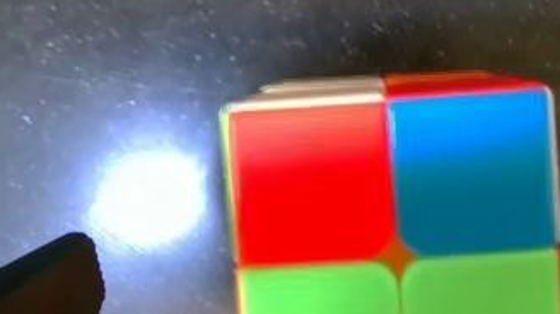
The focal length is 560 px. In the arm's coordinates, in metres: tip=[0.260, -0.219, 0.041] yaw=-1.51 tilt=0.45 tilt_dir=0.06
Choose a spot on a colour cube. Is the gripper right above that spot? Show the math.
Colour cube: pixel (391, 227)
Where the gripper would land: (364, 250)
Offset right in the image ≈ 0.004 m
Offset up in the image ≈ 0.009 m
Image right, in the arm's axes = (cos(yaw), sin(yaw)) = (cos(-1.51), sin(-1.51)) = (0.061, -0.998)
Image up, in the arm's axes = (-sin(yaw), cos(yaw)) = (0.998, 0.061)
Move = offset right · image right + offset up · image up = 0.004 · (0.061, -0.998) + 0.009 · (0.998, 0.061) = (0.009, -0.003) m
New position = tip + move = (0.260, -0.219) + (0.009, -0.003) = (0.269, -0.222) m
Distance to move = √(0.009² + (-0.003)²) = 0.009 m
Lined up (within 0.02 m)? 0.009 < 0.02, so yes
